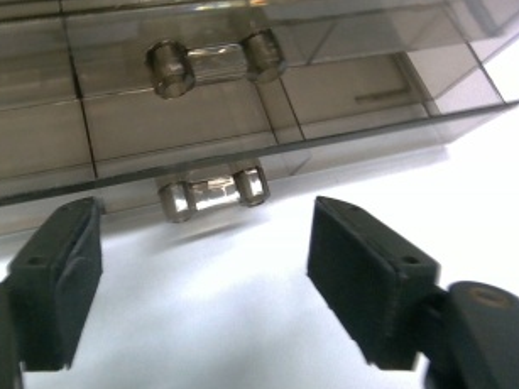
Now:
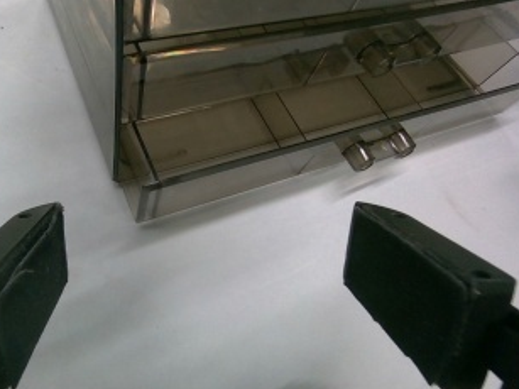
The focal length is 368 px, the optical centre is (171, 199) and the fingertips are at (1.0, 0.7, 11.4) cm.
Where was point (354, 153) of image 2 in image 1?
[169, 198]
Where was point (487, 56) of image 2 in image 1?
[445, 60]
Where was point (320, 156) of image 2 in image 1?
[137, 193]
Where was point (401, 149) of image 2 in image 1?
[250, 196]
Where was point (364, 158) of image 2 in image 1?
[178, 208]
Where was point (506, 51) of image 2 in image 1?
[467, 57]
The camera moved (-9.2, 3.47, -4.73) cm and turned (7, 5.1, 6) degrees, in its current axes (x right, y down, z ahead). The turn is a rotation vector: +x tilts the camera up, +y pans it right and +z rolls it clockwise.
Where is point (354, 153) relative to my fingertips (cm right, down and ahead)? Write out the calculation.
In image 1: (169, 198)
Lens distortion: small
Corrected for the turn = (169, 198) rotated by (-7, -5.1, -6) degrees = (138, 245)
Disparity in x = 138 − 354 = -216 px
Pixels from centre = 138 − 171 = -33 px
Depth = (focal length × move right − pixels from centre × move ahead) / disparity = (368 × (-9.2) − (-33) × (-4.73)) / (-216) = (-3385.6 − 156.09) / (-216) = -3541.69 / (-216) = 16.4 cm
Right of the camera = (x − centre x) × depth / focal length = (354 − 171) × 16.4 / 368 = 8.2 cm
Down from the camera = (y − centre y) × depth / focal length = (153 − 199) × 16.4 / 368 = -2.0 cm
From the fingertips = (right, down, depth) − fingertips = (8.2, -2.0, 16.4) − (1.0, 0.7, 11.4) = (7.2, -2.7, 5.0) cm
If I closed now, would that point be between the fingertips? no
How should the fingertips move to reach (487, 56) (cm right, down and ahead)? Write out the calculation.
In image 1: (445, 60)
Lens distortion: small
Corrected for the turn = (445, 60) rotated by (-7, -5.1, -6) degrees = (376, 92)
Disparity in x = 376 − 487 = -111 px
Pixels from centre = 376 − 171 = 205 px
Depth = (focal length × move right − pixels from centre × move ahead) / disparity = (368 × (-9.2) − 205 × (-4.73)) / (-111) = (-3385.6 − (-969.65)) / (-111) = -2415.95 / (-111) = 21.8 cm
Right of the camera ≈ 18.9 cm
Down from the camera ≈ -8.6 cm
From the fingertips = (right, down, depth) − fingertips = (18.9, -8.6, 21.8) − (1.0, 0.7, 11.4) = (17.9, -9.3, 10.4) cm
If I closed now, would that point be between the fingertips? no
